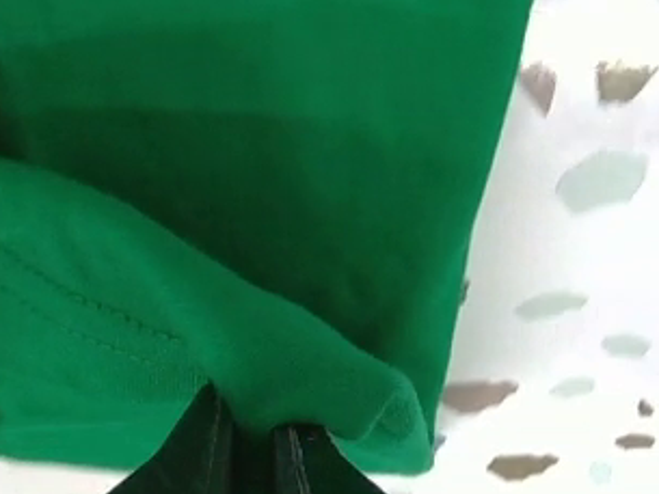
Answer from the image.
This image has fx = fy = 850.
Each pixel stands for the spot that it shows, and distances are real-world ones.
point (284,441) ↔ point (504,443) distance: 14 centimetres.
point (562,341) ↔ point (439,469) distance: 6 centimetres.
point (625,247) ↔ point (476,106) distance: 6 centimetres.
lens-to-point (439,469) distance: 25 centimetres.
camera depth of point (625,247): 21 centimetres.
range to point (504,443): 24 centimetres.
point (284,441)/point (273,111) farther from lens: Point (273,111).
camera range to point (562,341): 22 centimetres.
